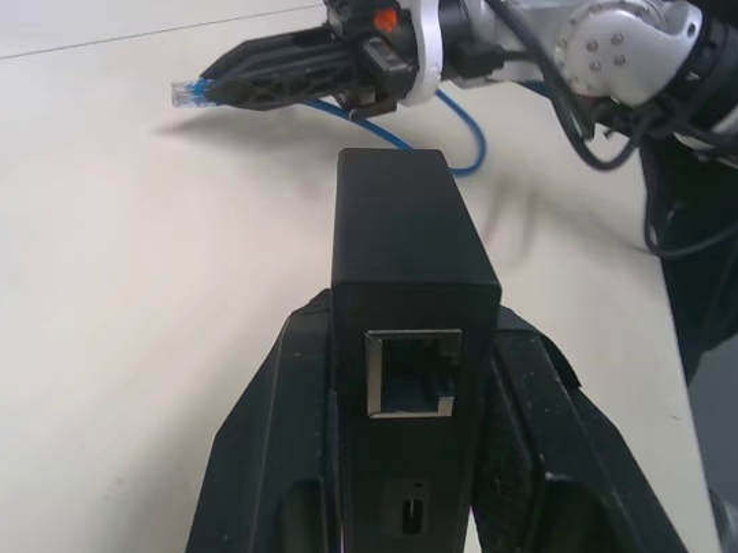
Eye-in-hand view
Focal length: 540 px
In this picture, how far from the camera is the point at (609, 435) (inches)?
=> 2.5 in
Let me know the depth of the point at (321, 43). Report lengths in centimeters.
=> 27.7 cm
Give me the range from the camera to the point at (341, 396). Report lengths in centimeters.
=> 7.2 cm
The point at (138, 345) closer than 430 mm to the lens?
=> Yes
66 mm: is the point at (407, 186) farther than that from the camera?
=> Yes
